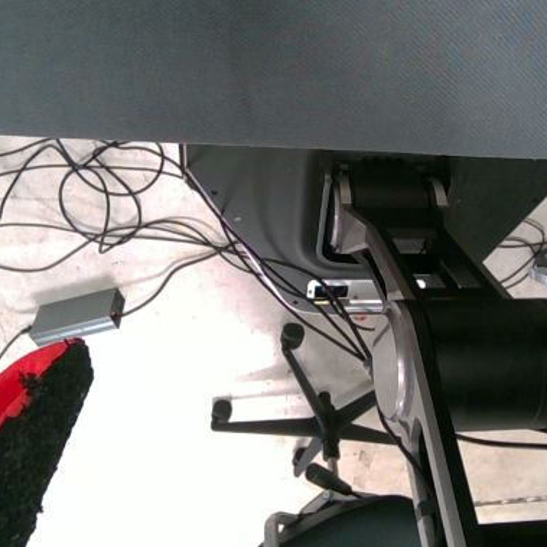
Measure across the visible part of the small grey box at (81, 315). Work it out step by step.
Physical size: about 22.2 cm
Opposite edges: (31, 327), (123, 306)
Size in pixels = sqrt((123 - 31)^2 + (327 - 306)^2) = 94 px
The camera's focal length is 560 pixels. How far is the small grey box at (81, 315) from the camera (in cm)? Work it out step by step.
Depth = focal length * physical size / size in pixels = 560 * 22.2 / 94 = 132.3 cm
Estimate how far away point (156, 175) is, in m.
1.181
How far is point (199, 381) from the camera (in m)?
1.595
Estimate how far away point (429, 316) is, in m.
0.502
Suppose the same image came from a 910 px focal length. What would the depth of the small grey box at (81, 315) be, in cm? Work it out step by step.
Depth = focal length * physical size / size in pixels = 910 * 22.2 / 94 = 214.9 cm
